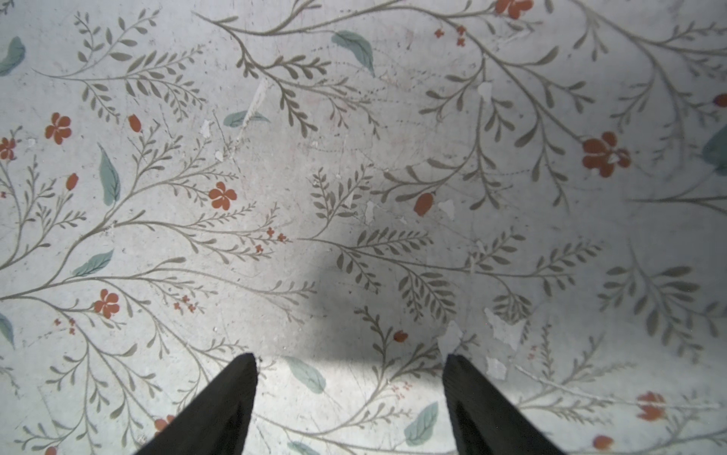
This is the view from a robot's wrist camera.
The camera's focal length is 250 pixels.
Question: Estimate how far the point at (x=375, y=354) lies from the point at (x=259, y=382) in the physical scene.
[A] 20 cm
[B] 6 cm
[C] 3 cm
[D] 11 cm
Answer: [B] 6 cm

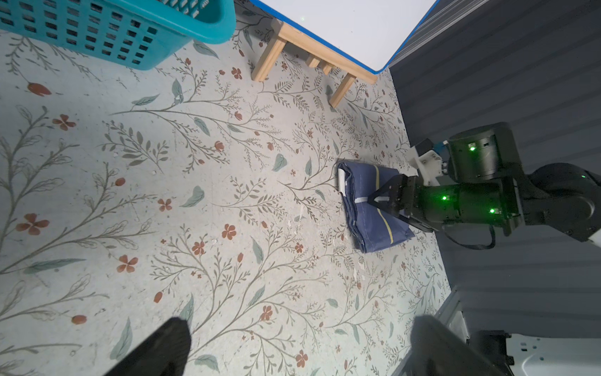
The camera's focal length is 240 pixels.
Question: Estimate how far the point at (x=79, y=23) lies from the point at (x=322, y=229) in the physical scene.
[A] 18 cm
[B] 31 cm
Answer: [B] 31 cm

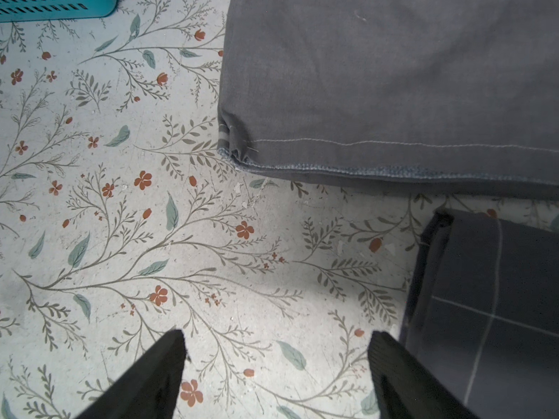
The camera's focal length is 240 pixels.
Question: Estimate how far the point at (x=264, y=147) lies from the point at (x=499, y=375) in the physical scene.
[A] 20 cm
[B] 41 cm
[C] 10 cm
Answer: [A] 20 cm

